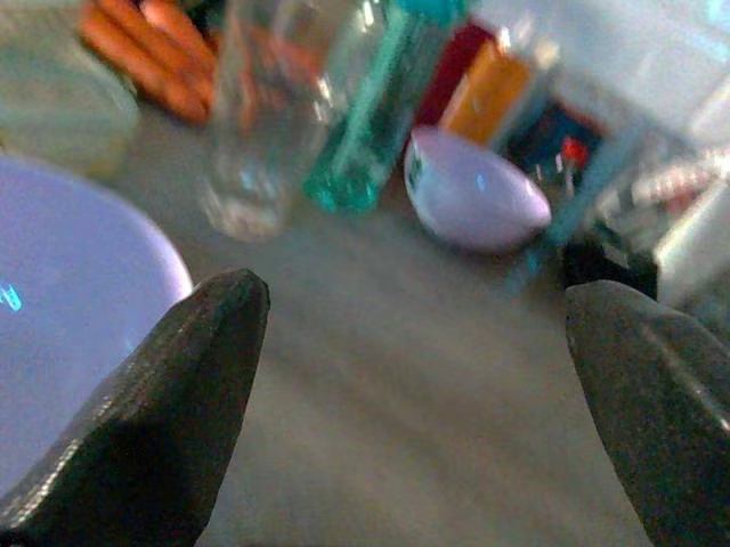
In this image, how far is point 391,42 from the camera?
0.28 metres

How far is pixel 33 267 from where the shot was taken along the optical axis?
0.17 metres

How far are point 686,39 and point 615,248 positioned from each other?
220mm

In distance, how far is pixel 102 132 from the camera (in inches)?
9.45

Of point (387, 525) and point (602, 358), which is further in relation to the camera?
point (387, 525)

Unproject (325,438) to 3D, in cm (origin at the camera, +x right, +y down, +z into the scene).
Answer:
(-1.7, 7.4, 19.9)

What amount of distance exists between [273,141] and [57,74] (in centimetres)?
12.3

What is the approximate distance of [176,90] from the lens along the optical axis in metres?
0.35

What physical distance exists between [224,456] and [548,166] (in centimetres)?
43.3

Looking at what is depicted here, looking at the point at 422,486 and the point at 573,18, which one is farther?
the point at 573,18

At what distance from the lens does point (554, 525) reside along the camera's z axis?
214mm

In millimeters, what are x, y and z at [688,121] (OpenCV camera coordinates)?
(319, -143, 451)

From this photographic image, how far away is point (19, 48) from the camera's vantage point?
25.4 centimetres

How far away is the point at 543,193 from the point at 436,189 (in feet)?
0.45

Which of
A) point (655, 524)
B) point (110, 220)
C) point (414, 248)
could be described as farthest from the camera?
point (414, 248)

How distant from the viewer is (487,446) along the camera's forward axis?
0.773 feet

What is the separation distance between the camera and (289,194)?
27.7cm

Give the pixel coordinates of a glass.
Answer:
[257, 137]
